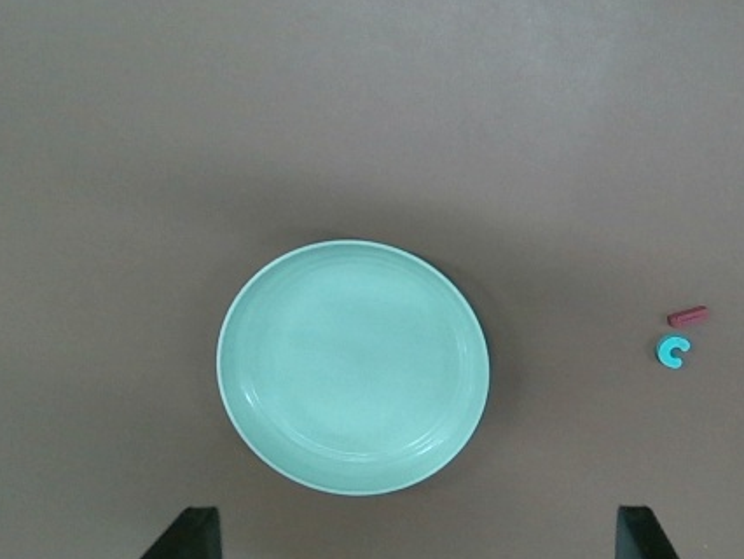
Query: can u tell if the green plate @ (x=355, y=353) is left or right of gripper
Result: Left.
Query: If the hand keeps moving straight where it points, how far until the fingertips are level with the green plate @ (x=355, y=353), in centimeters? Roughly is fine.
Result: Roughly 34 cm.
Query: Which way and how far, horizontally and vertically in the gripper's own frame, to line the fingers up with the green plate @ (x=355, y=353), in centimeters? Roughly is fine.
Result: 7 cm left, 3 cm down.
